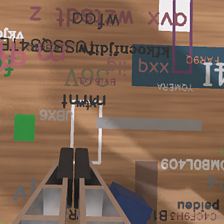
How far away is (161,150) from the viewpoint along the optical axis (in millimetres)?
182

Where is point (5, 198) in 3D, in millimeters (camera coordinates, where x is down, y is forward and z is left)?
(67, 159, 82)

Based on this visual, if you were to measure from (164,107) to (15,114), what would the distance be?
11.9cm

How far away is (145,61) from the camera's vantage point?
0.589 ft

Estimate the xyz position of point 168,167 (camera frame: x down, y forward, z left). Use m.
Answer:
(0.044, 0.183, -0.044)

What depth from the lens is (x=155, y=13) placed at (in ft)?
0.595

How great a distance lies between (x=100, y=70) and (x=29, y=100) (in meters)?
0.062

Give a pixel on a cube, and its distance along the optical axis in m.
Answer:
(132, 206), 0.151 m

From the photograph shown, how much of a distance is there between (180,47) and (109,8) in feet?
0.215

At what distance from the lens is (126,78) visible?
17.7cm

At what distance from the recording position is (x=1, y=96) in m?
0.158

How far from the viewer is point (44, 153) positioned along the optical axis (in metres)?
0.164

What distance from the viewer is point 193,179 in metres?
0.187

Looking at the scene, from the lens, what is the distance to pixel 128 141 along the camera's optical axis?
17.7 centimetres

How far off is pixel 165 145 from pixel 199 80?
0.197ft
